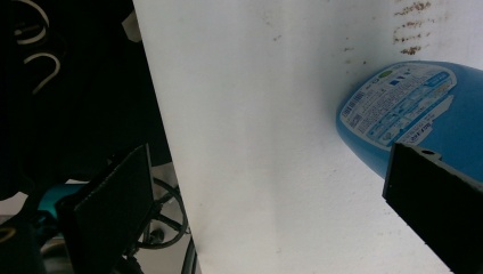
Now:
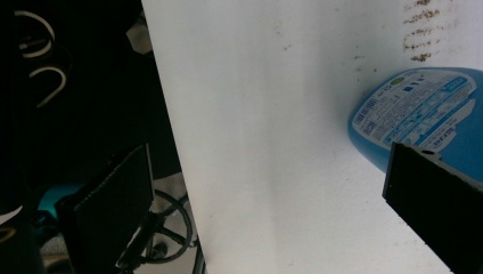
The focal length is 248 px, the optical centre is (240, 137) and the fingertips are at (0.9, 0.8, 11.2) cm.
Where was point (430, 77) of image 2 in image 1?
[415, 71]
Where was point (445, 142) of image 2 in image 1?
[422, 137]
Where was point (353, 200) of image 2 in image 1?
[340, 191]
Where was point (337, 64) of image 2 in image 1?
[327, 56]
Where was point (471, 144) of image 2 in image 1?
[444, 140]
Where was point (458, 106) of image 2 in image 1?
[437, 102]
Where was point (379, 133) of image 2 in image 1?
[364, 126]
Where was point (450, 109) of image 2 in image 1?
[430, 104]
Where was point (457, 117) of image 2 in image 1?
[435, 112]
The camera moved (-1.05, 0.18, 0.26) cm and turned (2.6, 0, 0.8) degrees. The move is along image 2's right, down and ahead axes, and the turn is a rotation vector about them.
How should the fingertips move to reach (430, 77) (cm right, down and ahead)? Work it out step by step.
Same point in image 1: (415, 71)
Lens distortion: small
Without the rotation = (415, 71) rotated by (-2.6, 0, -0.8) degrees = (412, 81)
Shift in x = 412 - 430 = -18 px
Pixels from centre = 412 - 240 = 172 px
Depth = (focal length · move right - pixels from centre · move ahead) / shift = (248 · (-1.05) - 172 · 0.26) / (-18) = (-260.4 - 44.72) / (-18) = -305.12 / (-18) = 17.0 cm
Right of the camera ≈ 13.2 cm
Down from the camera ≈ -4.2 cm
From the fingertips = (right, down, depth) - fingertips = (13.2, -4.2, 17.0) - (0.9, 0.8, 11.2) = (12.3, -5.0, 5.8) cm
Between the fingers? no
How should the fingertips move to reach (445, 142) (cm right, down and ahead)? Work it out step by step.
Same point in image 1: (422, 137)
Lens distortion: small
Without the rotation = (422, 137) rotated by (-2.6, 0, -0.8) degrees = (422, 146)
Shift in x = 422 - 445 = -23 px
Pixels from centre = 422 - 240 = 182 px
Depth = (focal length · move right - pixels from centre · move ahead) / shift = (248 · (-1.05) - 182 · 0.26) / (-23) = (-260.4 - 47.32) / (-23) = -307.72 / (-23) = 13.4 cm
Right of the camera ≈ 11.3 cm
Down from the camera ≈ 0.2 cm
From the fingertips = (right, down, depth) - fingertips = (11.3, 0.2, 13.4) - (0.9, 0.8, 11.2) = (10.4, -0.6, 2.2) cm
Between the fingers? no
